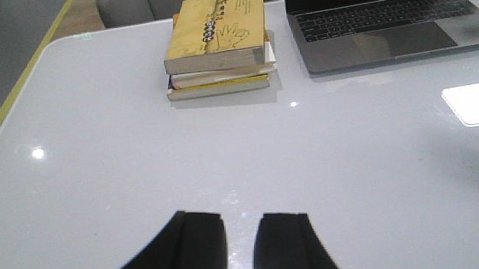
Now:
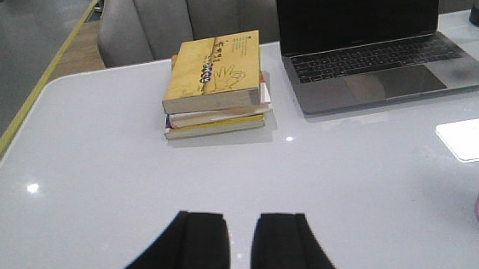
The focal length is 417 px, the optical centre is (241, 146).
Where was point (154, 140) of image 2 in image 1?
[157, 102]
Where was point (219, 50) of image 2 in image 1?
[222, 8]
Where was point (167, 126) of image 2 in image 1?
[169, 87]
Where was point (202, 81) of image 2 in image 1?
[204, 40]
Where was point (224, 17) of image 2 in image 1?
out of view
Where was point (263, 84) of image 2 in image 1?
[268, 43]
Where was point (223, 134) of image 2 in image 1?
[227, 95]
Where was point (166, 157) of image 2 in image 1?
[169, 118]
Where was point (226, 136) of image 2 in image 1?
[230, 97]
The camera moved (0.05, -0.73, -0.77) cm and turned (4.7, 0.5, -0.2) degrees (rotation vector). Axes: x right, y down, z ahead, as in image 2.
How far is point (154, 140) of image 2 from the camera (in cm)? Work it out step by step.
In image 1: (157, 102)
Lens distortion: small
Corrected for the turn = (157, 102) rotated by (-4.7, -0.5, 0.2) degrees = (154, 136)
Disparity in y = 136 - 140 = -4 px, too small to triangulate
Depth by eye ≈ 64.7 cm
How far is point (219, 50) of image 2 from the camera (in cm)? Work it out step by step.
In image 1: (222, 8)
Lens distortion: small
Corrected for the turn = (222, 8) rotated by (-4.7, -0.5, 0.2) degrees = (219, 45)
Disparity in y = 45 - 50 = -5 px, too small to triangulate
Depth by eye ≈ 72.2 cm
